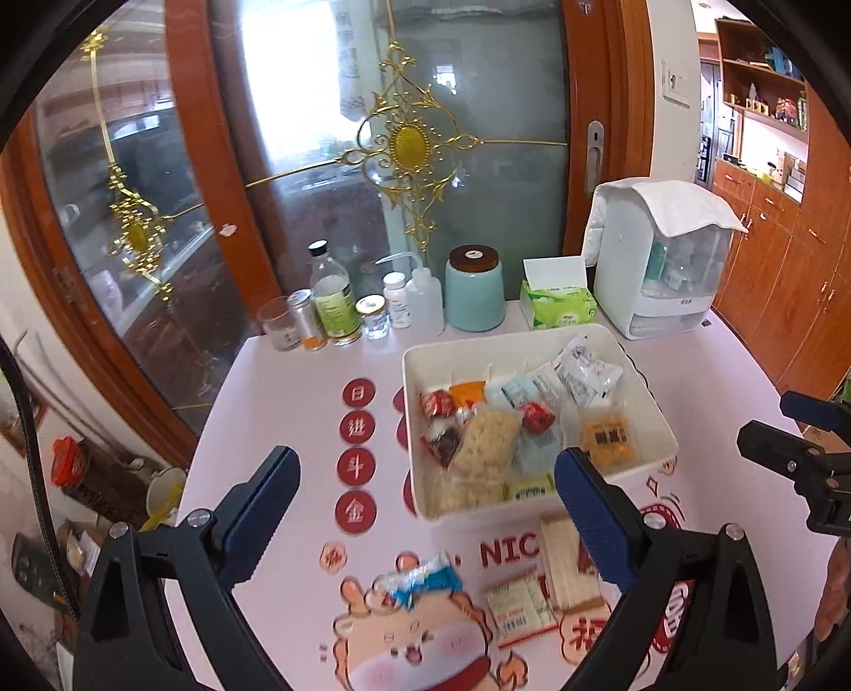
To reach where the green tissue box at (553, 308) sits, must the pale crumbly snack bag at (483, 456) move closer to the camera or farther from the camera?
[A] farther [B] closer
[A]
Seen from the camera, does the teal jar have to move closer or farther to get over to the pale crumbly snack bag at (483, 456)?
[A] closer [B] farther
[A]
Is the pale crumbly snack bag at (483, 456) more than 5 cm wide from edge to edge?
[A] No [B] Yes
[B]
